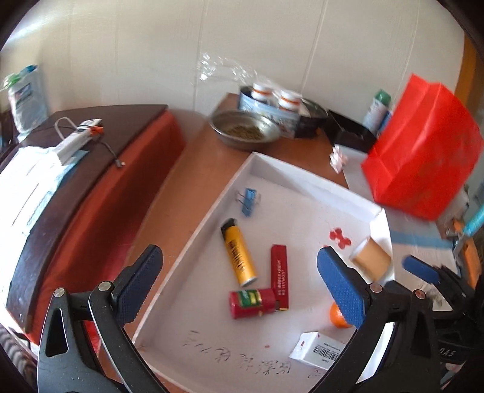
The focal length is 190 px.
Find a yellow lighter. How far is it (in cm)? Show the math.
Pixel: (239, 254)
Opposite edges: (228, 255), (247, 248)
Span in pixels = √((247 − 228)² + (255 − 248)²) = 20 px
Physical span ≈ 2.2 cm
Distance from the camera = focal length × physical span / span in pixels = 190 × 2.2 / 20 = 20.9 cm
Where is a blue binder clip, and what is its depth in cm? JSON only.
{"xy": [249, 201], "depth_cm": 24.2}
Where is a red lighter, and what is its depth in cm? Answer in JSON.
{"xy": [279, 277], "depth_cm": 18.7}
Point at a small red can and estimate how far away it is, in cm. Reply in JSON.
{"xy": [253, 302], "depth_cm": 15.1}
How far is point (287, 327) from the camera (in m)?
0.158
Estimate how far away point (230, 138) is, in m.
0.321
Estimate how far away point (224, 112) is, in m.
0.389
